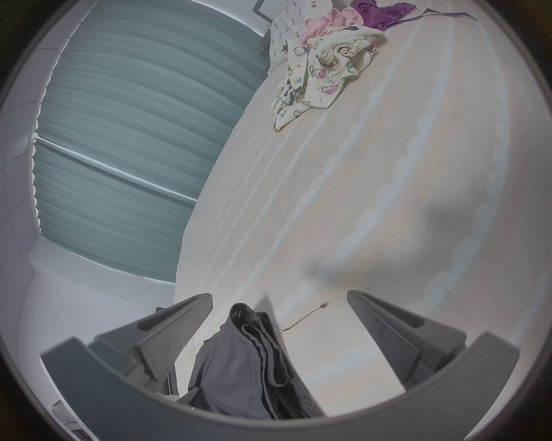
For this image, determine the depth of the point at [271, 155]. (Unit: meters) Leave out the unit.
0.303
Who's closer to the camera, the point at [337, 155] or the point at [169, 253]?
point at [337, 155]
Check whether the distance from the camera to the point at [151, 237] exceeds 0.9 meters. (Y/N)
Y
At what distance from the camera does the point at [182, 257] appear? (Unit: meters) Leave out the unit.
0.944
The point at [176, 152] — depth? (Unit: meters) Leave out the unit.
1.176
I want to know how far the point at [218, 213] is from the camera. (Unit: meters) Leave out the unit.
0.488
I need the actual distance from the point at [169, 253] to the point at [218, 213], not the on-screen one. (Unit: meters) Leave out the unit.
1.840
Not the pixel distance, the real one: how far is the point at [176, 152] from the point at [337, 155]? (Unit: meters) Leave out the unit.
1.546
